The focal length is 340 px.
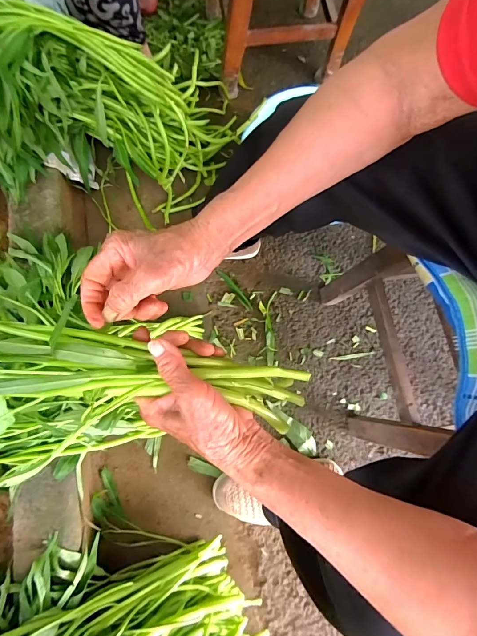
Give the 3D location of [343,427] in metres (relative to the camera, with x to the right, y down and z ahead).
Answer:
(0.199, 0.207, 0.724)

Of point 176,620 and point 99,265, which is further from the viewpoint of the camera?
point 176,620

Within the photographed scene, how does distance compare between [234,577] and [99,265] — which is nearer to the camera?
[99,265]

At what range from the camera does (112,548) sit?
0.617m

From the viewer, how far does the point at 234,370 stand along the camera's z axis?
0.951ft

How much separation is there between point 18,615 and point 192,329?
477 mm

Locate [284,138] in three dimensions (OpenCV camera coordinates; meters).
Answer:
(0.035, -0.142, 0.260)

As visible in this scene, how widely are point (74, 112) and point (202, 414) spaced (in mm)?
669

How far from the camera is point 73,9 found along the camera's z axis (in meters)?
0.581

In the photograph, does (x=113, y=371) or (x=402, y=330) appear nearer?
(x=113, y=371)

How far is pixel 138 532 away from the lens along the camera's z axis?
0.640 m

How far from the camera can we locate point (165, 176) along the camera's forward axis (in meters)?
0.730

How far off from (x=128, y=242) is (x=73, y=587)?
51.4cm

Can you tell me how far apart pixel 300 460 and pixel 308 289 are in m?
0.525

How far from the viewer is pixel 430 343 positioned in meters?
0.780

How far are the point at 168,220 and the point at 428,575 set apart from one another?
0.673 m

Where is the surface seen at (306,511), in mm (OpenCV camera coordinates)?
(42, 123, 243)

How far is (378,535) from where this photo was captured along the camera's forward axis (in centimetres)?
23.5

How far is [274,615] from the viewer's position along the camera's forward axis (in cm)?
66.0

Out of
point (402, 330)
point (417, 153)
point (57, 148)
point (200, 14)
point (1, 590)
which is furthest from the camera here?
point (200, 14)

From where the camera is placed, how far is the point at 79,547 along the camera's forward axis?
1.710 ft

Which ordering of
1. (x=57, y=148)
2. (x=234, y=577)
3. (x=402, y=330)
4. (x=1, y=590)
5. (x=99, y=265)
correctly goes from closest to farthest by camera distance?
(x=99, y=265)
(x=1, y=590)
(x=57, y=148)
(x=234, y=577)
(x=402, y=330)

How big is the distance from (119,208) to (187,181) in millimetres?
175
